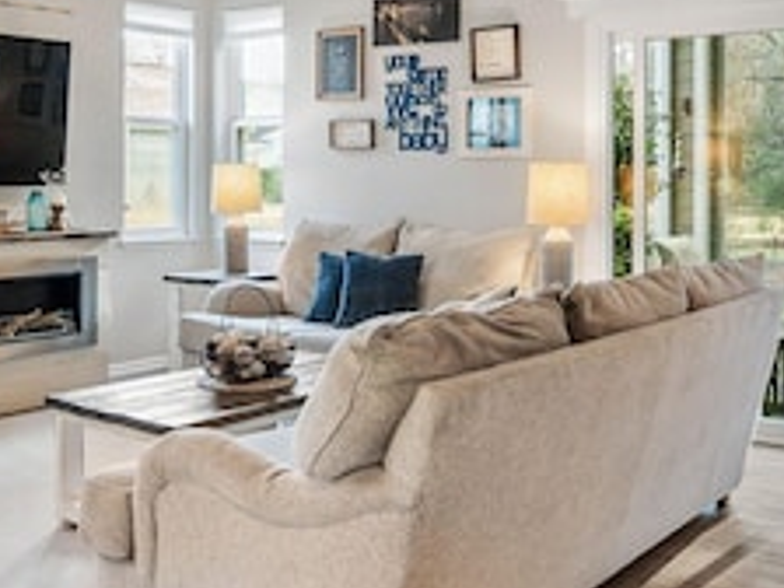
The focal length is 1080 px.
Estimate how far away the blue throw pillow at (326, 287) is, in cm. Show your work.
Endpoints: (334, 252), (321, 323)
True size ≈ 38.5 cm
Apparent size = √((334 - 321)² + (323 - 252)²) = 72 px
Depth = focal length × true size / apparent size = 1080 × 38.5 / 72 = 577.5 cm
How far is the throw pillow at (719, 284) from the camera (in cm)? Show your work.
Endpoints: (684, 289), (765, 273)
True size ≈ 26.9 cm
Apparent size = √((765 - 684)² + (289 - 273)²) = 83 px
Depth = focal length × true size / apparent size = 1080 × 26.9 / 83 = 350.0 cm
